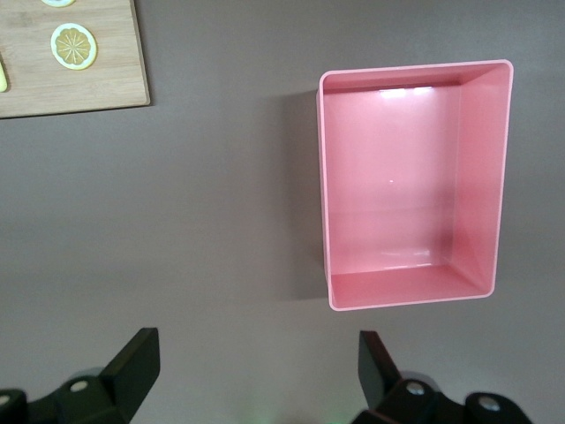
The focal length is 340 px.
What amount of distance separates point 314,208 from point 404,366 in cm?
35.2

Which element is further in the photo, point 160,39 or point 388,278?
point 388,278

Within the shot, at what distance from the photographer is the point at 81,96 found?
0.48m

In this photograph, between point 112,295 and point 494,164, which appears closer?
point 494,164

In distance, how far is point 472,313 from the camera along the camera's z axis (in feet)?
2.01

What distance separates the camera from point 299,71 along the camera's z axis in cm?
50.2

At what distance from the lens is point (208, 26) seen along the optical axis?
18.96 inches

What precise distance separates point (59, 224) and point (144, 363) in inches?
20.14

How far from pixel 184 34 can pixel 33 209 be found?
360 millimetres

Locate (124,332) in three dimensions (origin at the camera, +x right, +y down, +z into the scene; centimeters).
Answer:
(-28.2, 20.9, 59.4)

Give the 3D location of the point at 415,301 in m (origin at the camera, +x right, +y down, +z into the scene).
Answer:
(0.187, 0.126, 0.486)

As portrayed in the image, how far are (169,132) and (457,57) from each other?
0.45m

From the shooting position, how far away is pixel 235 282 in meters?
0.58

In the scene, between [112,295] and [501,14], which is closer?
[501,14]

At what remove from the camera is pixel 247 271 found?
0.57 meters

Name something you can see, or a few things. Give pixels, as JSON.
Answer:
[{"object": "bin", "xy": [328, 212]}]

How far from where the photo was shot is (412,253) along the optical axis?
57.9 cm

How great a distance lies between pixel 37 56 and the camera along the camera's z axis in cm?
46.8
